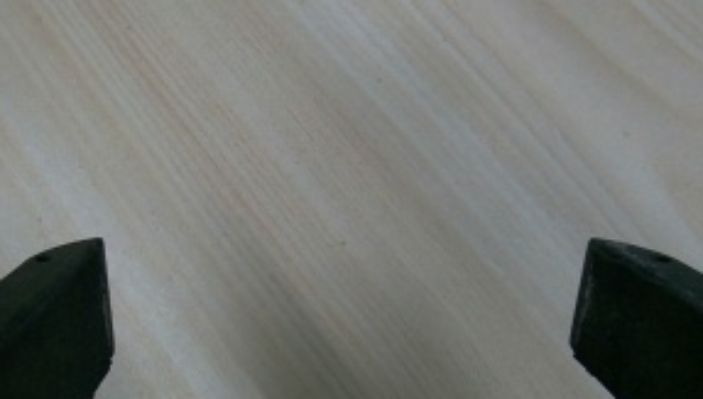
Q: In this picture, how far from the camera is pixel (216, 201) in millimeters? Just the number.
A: 144
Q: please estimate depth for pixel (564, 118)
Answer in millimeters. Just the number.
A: 152
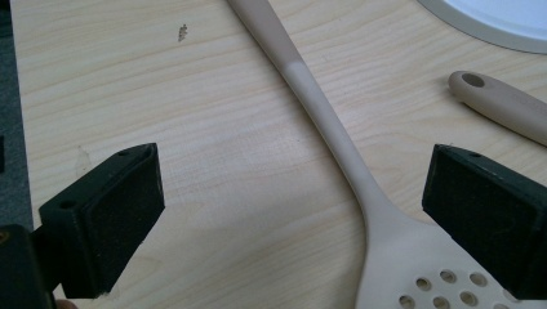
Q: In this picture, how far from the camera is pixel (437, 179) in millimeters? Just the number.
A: 89
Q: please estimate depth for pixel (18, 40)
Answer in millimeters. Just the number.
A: 191
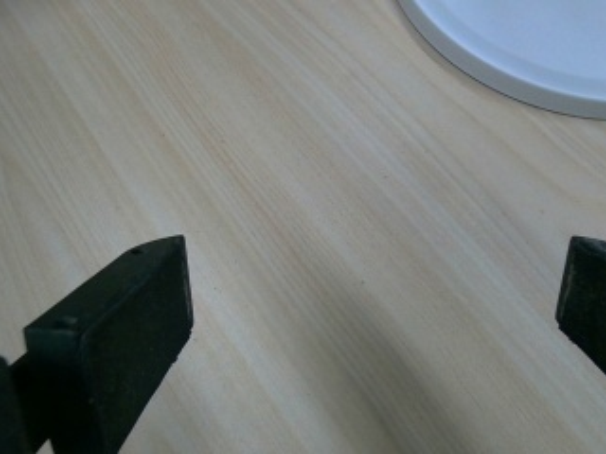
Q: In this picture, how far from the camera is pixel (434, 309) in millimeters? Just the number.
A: 157
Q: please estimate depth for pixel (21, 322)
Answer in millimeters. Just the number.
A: 177
